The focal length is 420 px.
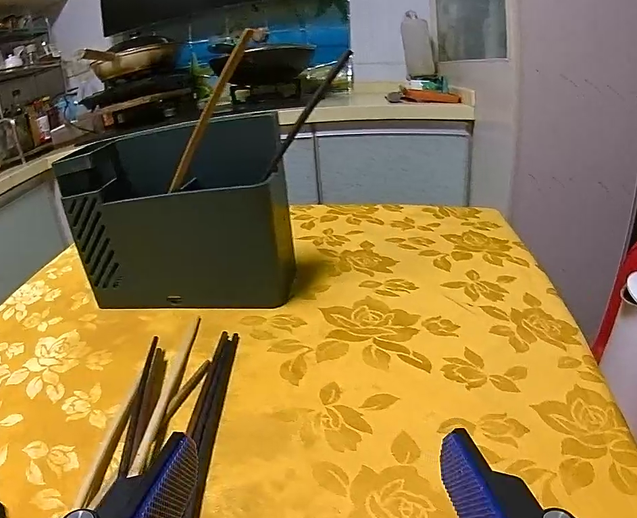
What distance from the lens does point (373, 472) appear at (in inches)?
8.07

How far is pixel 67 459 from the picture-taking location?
0.716 feet

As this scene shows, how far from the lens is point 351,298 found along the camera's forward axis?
0.370m

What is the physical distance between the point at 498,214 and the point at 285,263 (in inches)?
13.29

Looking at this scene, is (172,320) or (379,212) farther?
(379,212)

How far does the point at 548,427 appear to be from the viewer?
0.715 ft

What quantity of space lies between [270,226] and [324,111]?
71.4 cm

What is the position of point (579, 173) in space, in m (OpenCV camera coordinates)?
(0.512, -0.193, 0.702)

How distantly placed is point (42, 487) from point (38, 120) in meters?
1.525

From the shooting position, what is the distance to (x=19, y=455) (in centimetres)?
21.8

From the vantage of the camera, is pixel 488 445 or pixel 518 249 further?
pixel 518 249

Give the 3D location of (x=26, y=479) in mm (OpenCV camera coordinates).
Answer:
(-200, 137, 199)

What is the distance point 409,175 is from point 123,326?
822 millimetres

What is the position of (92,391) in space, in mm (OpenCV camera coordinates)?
(-178, 97, 280)

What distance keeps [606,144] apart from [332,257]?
646 millimetres

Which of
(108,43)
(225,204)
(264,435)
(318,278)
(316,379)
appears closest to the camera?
(264,435)

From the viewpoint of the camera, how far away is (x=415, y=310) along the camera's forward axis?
0.347m

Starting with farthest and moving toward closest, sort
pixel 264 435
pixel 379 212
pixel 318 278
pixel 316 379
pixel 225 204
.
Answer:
pixel 379 212 > pixel 318 278 > pixel 225 204 > pixel 316 379 > pixel 264 435

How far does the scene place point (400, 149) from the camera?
0.991m

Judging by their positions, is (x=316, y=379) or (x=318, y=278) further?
(x=318, y=278)

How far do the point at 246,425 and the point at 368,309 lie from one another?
15.3cm

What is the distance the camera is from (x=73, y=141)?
4.200 feet

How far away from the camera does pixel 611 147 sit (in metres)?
0.667
